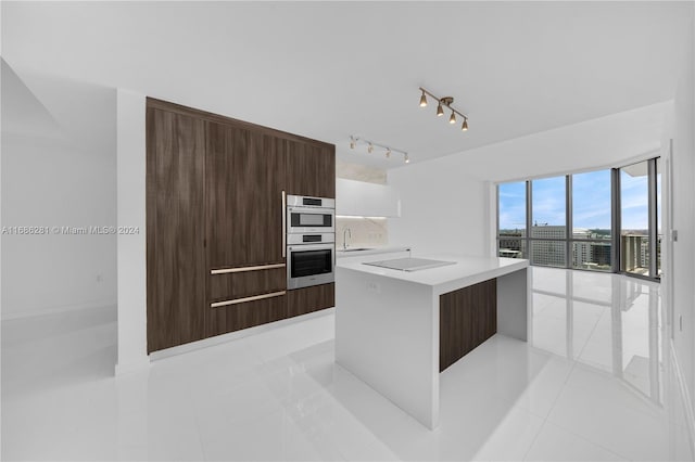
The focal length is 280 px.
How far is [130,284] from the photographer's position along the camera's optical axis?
230 cm

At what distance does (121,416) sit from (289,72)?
2510mm

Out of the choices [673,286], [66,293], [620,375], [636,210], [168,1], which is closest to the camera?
[168,1]

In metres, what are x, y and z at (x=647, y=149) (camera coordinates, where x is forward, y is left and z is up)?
(4.59, -4.87, 1.33)

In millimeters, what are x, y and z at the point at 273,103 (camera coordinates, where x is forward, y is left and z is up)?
(2627, 691, 1185)

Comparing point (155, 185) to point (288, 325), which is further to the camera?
point (288, 325)

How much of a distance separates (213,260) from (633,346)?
390 cm

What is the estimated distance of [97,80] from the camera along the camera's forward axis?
7.21 ft

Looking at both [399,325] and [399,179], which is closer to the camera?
[399,325]

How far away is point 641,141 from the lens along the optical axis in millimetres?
4094

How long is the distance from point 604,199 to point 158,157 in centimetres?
824

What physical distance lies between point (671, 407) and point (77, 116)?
5.33m

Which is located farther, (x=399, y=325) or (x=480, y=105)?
(x=480, y=105)

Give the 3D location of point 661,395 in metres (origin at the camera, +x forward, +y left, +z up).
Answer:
(1.77, -1.97, -1.03)

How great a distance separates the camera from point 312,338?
9.41ft

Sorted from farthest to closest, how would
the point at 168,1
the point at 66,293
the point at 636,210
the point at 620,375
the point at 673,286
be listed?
1. the point at 636,210
2. the point at 66,293
3. the point at 673,286
4. the point at 620,375
5. the point at 168,1

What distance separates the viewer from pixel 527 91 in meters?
2.44

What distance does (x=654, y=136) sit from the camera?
3.82 meters

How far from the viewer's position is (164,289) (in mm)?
2469

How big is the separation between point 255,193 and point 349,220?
2.05m

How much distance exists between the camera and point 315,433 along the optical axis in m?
1.51

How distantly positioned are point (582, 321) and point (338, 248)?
3141 millimetres

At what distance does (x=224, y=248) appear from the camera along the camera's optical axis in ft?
9.26
